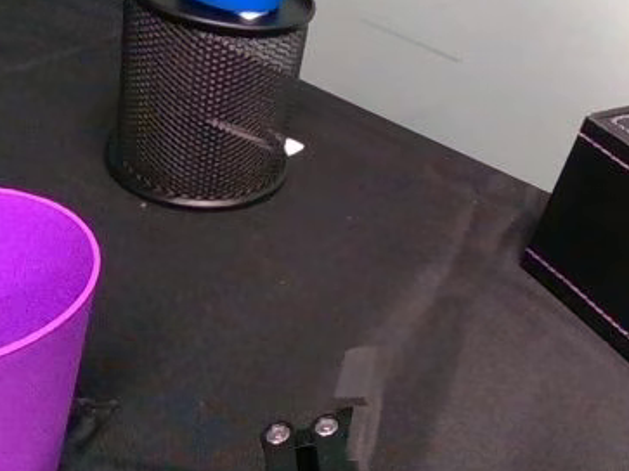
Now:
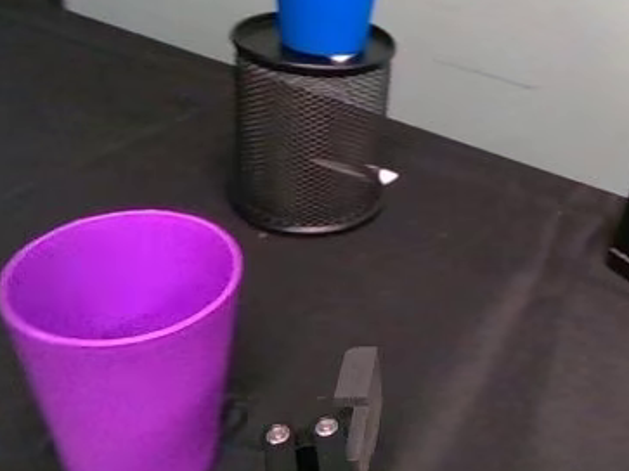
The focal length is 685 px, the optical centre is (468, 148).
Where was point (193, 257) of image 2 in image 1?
[47, 250]
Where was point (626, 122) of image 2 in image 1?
[551, 110]
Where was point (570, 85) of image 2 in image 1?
[495, 61]
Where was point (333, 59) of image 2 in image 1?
[241, 16]
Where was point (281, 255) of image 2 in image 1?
[164, 231]
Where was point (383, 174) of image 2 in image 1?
[289, 144]
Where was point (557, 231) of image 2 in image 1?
[470, 223]
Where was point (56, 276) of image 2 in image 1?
out of view
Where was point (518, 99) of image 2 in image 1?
[440, 69]
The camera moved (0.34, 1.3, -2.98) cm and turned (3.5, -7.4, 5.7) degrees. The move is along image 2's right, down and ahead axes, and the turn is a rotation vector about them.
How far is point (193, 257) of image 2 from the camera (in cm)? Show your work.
In image 1: (47, 250)
Lens distortion: small
Without the rotation = (47, 250) rotated by (-3.5, 7.4, -5.7) degrees = (169, 320)
Disparity in y = 320 - 257 = 63 px
Pixels from centre = 320 - 148 = 172 px
Depth = (focal length * move down - pixels from centre * move ahead) / disparity = (685 * 1.3 - 172 * (-2.98)) / 63 = (890.5 - (-512.56)) / 63 = 1403.06 / 63 = 22.3 cm
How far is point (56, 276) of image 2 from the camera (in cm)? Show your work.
In image 1: out of view, so can't triangulate
Depth ~ 21.3 cm
